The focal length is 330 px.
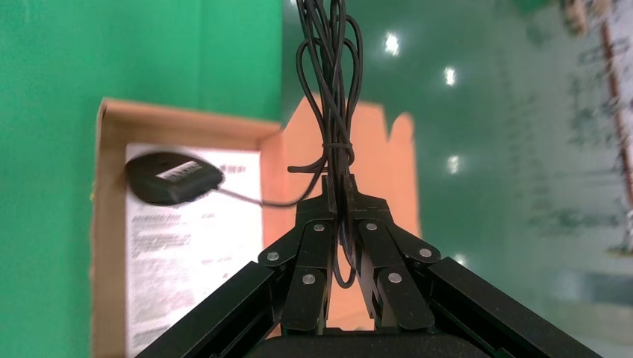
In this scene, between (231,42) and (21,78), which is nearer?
(21,78)

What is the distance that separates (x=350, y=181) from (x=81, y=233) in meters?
0.271

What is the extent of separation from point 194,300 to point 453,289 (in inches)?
12.41

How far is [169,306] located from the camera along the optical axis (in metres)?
0.323

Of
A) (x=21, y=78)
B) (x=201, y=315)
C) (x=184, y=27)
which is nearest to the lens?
(x=201, y=315)

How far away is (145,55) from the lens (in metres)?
0.341

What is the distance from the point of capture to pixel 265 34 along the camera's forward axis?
1.458 feet

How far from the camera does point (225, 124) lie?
34.0 cm

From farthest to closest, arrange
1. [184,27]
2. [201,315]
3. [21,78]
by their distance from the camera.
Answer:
[184,27]
[21,78]
[201,315]

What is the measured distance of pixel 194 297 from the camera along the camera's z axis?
0.339 metres

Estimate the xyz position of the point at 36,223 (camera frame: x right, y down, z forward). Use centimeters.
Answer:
(-23.6, 3.4, 26.9)

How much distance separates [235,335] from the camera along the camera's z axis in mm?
83

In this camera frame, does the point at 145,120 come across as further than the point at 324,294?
Yes

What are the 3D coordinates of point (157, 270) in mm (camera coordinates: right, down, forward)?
(-160, 87, 321)

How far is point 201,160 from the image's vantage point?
13.16 inches

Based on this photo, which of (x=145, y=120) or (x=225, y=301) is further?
(x=145, y=120)

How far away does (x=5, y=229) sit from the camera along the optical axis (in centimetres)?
25.7

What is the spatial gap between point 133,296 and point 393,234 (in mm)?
294

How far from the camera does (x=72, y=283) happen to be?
11.04 inches

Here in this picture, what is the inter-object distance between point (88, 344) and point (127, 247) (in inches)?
3.42

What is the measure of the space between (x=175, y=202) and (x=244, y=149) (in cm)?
12.2

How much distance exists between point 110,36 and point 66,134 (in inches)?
4.32

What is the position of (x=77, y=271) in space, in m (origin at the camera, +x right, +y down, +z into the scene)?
(-0.212, 0.078, 0.283)
